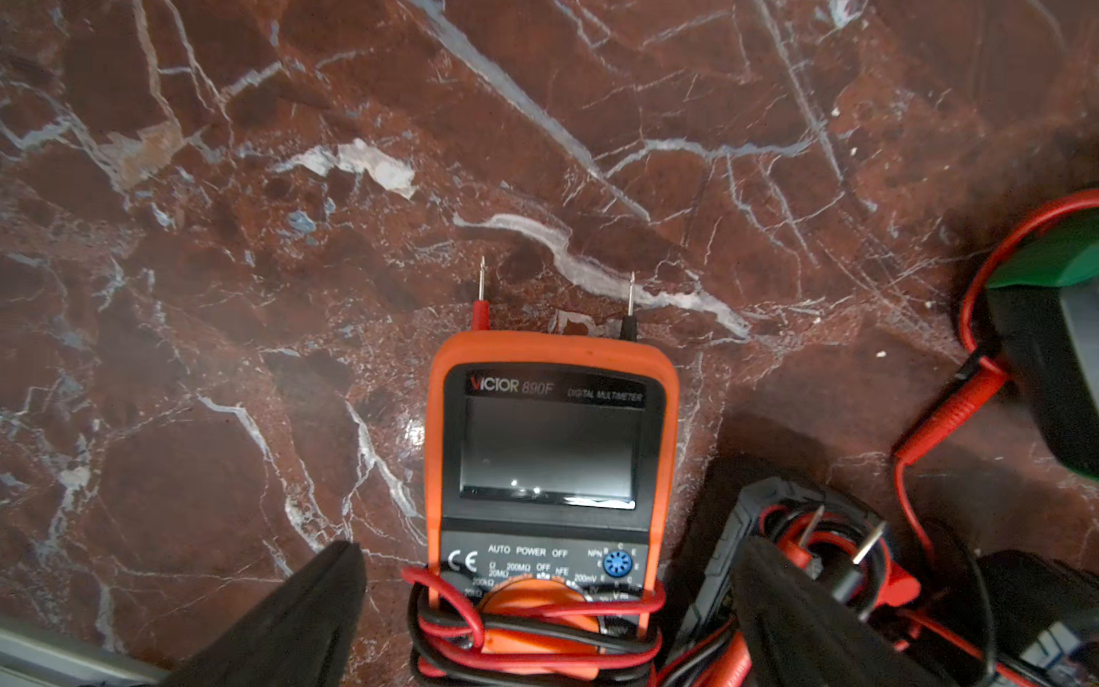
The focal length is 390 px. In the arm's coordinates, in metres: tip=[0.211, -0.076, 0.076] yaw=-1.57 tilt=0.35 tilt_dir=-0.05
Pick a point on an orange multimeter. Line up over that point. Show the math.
Orange multimeter: at (551, 413)
Going straight down, the gripper lands at: (545, 495)
Error right in the image ~ 0.002 m
Error up in the image ~ 0.026 m
Image right, in the arm's axes = (cos(yaw), sin(yaw)) = (cos(-1.57), sin(-1.57)) = (0.001, -1.000)
Image up, in the arm's axes = (-sin(yaw), cos(yaw)) = (1.000, 0.001)
Move = error right * image right + error up * image up = 0.002 * (0.001, -1.000) + 0.026 * (1.000, 0.001) = (0.026, -0.002) m
New position = tip + move = (0.211, -0.076) + (0.026, -0.002) = (0.237, -0.078) m
Length of the move = sqrt(0.026**2 + (-0.002)**2) = 0.026 m
Lined up already (within 0.02 m)? 0.026 >= 0.02, so no
